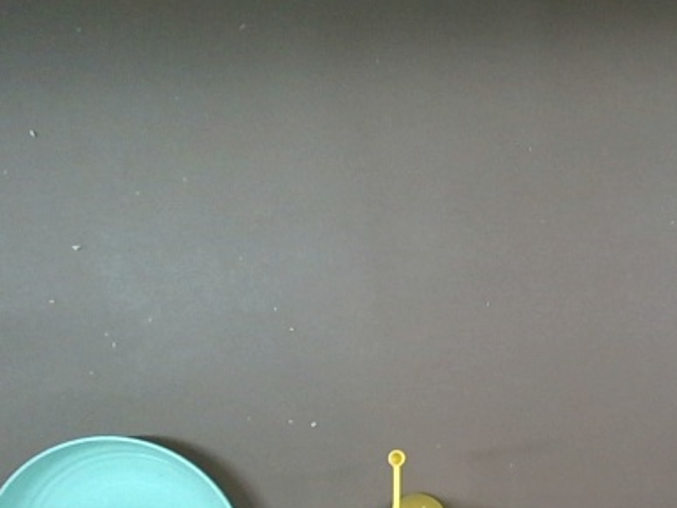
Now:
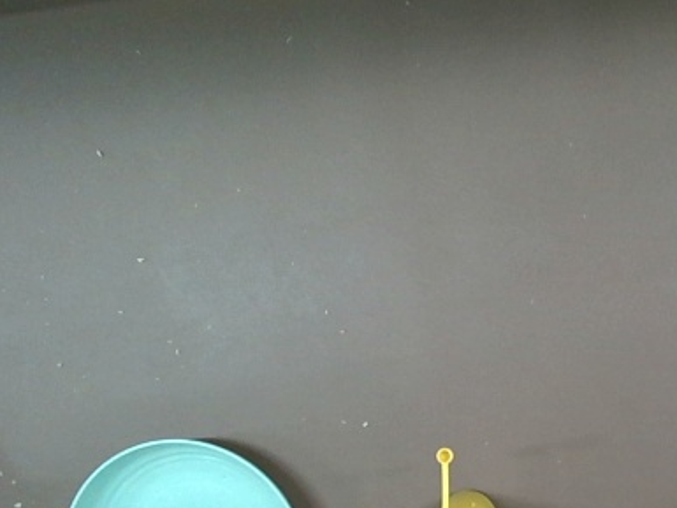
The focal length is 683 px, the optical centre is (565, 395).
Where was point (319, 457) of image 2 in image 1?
[263, 458]
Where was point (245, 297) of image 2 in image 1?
[189, 291]
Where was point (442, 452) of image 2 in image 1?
[393, 454]
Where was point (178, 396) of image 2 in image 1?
[114, 391]
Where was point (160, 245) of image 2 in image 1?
[99, 232]
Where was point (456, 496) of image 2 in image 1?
[406, 499]
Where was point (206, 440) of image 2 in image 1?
[143, 438]
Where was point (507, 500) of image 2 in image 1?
[458, 503]
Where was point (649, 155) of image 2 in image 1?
[608, 163]
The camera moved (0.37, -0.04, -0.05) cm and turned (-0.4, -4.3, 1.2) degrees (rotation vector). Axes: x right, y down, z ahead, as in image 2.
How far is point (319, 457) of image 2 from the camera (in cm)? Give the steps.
Same point in image 1: (263, 458)
Lens distortion: small
Corrected for the turn = (263, 458) rotated by (0.4, 4.3, -1.2) degrees = (324, 457)
Parallax in x = 324 − 319 = 5 px, too small to triangulate
Depth ≈ 55.9 cm
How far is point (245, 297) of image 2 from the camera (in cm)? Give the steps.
Same point in image 1: (189, 291)
Lens distortion: small
Corrected for the turn = (189, 291) rotated by (0.4, 4.3, -1.2) degrees = (251, 297)
Parallax in x = 251 − 245 = 6 px, too small to triangulate
Depth ≈ 54.6 cm
